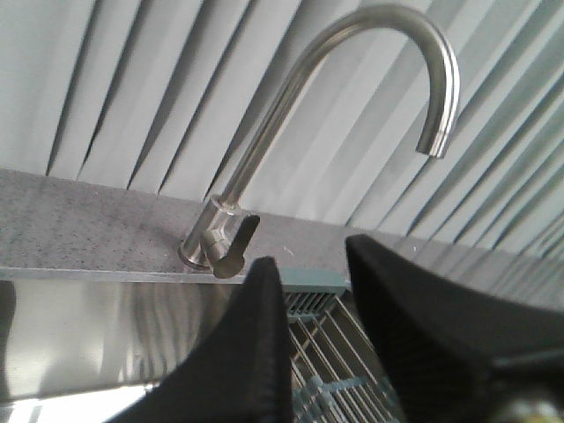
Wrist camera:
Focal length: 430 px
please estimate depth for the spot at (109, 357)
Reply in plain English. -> The estimated depth of the spot at (109, 357) from the camera is 53.0 centimetres.
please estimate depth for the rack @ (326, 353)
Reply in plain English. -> The estimated depth of the rack @ (326, 353) from the camera is 68.7 centimetres.
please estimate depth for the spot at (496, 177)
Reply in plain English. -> The estimated depth of the spot at (496, 177) from the camera is 102.0 centimetres.
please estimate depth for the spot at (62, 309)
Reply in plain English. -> The estimated depth of the spot at (62, 309) from the camera is 44.2 centimetres.
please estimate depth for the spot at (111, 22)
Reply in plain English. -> The estimated depth of the spot at (111, 22) from the camera is 50.1 centimetres.
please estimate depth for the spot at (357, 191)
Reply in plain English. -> The estimated depth of the spot at (357, 191) from the camera is 89.3 centimetres.
